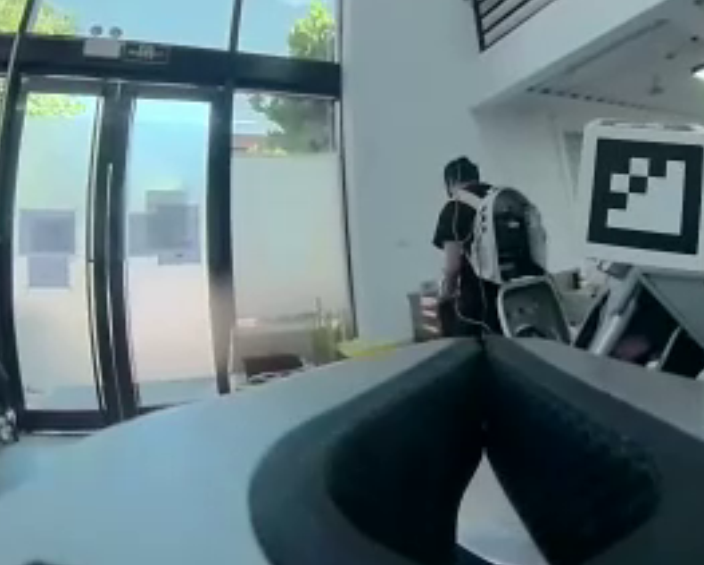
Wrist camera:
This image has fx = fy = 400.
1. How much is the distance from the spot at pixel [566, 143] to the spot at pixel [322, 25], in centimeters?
approx 356.9 centimeters
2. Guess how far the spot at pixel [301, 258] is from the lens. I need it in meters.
Roughly 4.156 meters.
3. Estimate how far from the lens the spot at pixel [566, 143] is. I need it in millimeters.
Somewhere near 4726 millimeters.
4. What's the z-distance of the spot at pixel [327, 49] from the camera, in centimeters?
That's 401.9 centimeters.
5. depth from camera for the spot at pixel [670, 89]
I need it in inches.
I'd estimate 143.0 inches.
